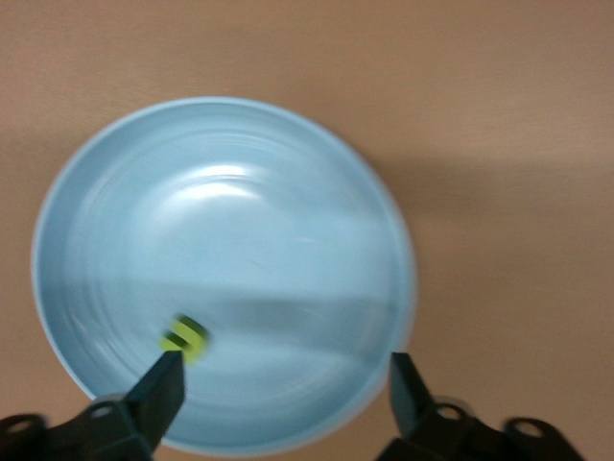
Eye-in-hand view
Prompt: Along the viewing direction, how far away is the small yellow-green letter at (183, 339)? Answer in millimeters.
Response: 222

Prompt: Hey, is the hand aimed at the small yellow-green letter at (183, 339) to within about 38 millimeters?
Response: No.

